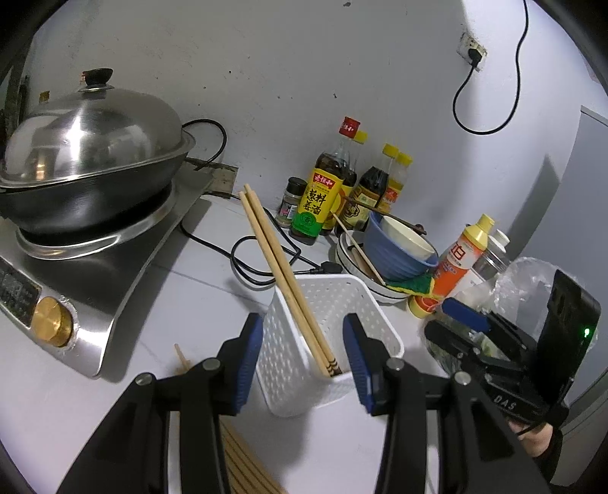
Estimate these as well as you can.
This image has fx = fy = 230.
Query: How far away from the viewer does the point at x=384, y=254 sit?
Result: 382 mm.
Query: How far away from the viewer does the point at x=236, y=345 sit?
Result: 92 mm.
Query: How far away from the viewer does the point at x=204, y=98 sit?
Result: 380 mm.
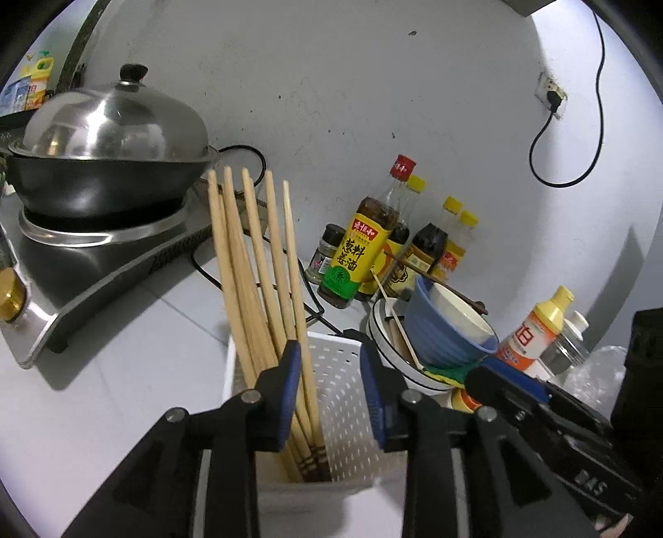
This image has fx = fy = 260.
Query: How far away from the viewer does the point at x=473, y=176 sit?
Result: 412 mm.
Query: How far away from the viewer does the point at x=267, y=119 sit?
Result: 410 mm.
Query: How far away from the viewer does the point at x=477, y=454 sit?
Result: 52 mm.
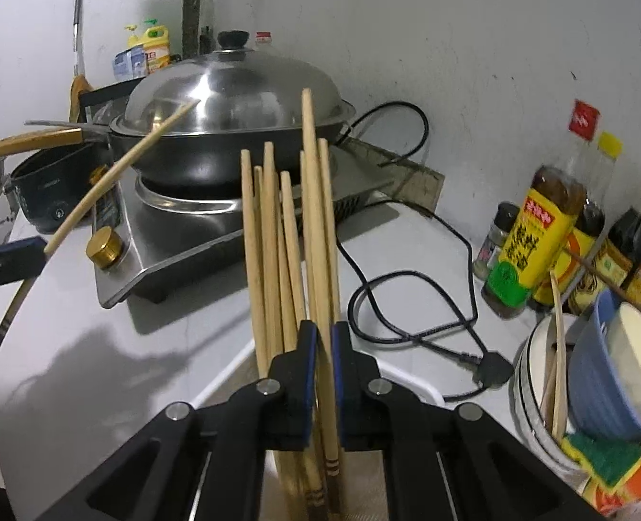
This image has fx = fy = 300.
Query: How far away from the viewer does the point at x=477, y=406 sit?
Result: 66 mm.
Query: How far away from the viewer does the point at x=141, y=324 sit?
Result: 269 mm.
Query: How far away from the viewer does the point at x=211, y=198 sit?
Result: 289 mm.
